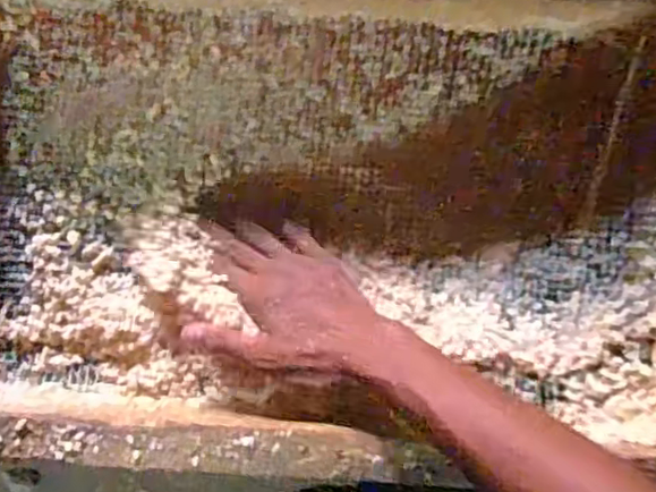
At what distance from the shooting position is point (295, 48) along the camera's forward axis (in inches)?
21.75

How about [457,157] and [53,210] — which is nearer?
[53,210]

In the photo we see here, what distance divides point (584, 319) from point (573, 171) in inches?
4.61

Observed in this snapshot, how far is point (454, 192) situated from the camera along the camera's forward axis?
60.1 centimetres

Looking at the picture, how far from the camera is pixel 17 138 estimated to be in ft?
1.73

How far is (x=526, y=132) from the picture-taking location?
59.2cm

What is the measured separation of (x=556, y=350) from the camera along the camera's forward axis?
597mm

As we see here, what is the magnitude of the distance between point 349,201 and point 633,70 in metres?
0.23

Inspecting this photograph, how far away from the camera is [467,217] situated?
1.984 feet

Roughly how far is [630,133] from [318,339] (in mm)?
289

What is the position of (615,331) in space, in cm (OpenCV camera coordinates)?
(21.8, 6.6, 60.0)

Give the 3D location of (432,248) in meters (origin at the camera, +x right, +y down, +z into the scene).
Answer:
(0.081, 0.001, 0.606)

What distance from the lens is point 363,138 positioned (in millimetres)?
582

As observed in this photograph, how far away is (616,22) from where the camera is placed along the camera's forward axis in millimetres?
558

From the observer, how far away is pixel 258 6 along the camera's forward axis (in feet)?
1.75

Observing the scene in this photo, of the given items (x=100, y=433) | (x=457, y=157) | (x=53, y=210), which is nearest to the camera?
(x=100, y=433)

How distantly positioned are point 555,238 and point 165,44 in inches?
13.78

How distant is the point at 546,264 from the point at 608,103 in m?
0.13

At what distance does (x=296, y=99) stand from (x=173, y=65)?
0.338ft

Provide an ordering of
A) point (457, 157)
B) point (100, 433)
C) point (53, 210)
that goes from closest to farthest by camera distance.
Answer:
point (100, 433), point (53, 210), point (457, 157)

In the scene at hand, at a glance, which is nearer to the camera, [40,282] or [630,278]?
[40,282]

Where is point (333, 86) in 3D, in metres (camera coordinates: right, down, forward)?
(0.000, -0.129, 0.567)

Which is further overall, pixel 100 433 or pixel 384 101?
pixel 384 101
